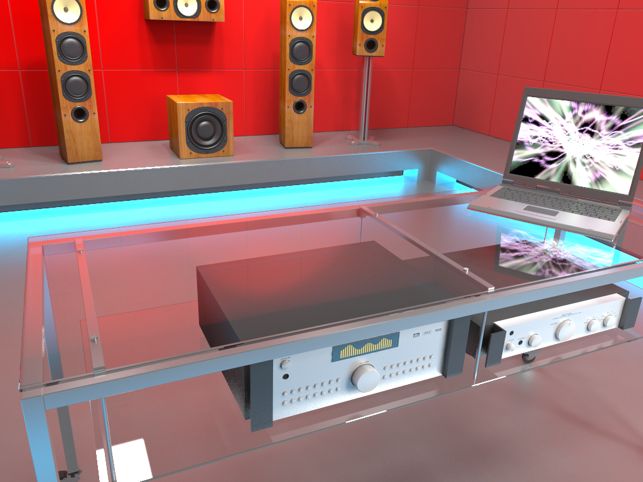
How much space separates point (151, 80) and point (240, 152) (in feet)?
2.73

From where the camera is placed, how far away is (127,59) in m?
3.82

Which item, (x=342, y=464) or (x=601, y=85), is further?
(x=601, y=85)

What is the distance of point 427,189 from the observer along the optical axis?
13.3 ft

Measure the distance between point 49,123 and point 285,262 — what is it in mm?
3311

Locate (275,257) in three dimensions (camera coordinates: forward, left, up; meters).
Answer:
(1.10, 0.09, -0.03)

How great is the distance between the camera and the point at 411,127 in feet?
16.3

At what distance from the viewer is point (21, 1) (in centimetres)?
345

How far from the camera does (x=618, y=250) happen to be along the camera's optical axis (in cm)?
121

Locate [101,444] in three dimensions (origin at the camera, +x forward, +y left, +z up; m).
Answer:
(0.90, 0.36, -0.33)

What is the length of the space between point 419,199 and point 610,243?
47cm

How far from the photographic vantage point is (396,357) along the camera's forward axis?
1.02 meters

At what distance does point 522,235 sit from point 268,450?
35.6 inches

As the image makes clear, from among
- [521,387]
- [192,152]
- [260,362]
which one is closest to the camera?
[260,362]

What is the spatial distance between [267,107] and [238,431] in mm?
3689

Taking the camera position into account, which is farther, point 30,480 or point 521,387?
point 521,387

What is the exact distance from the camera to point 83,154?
3.40 meters

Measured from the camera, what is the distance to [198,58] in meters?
4.01

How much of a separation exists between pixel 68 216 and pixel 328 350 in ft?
9.11

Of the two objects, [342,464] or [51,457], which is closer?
[51,457]

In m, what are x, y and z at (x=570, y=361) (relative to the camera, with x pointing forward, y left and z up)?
(2.04, -0.91, -0.44)

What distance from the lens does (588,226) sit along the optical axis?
1.28 m

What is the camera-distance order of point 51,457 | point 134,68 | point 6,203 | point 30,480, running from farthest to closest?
point 134,68 > point 6,203 > point 30,480 > point 51,457
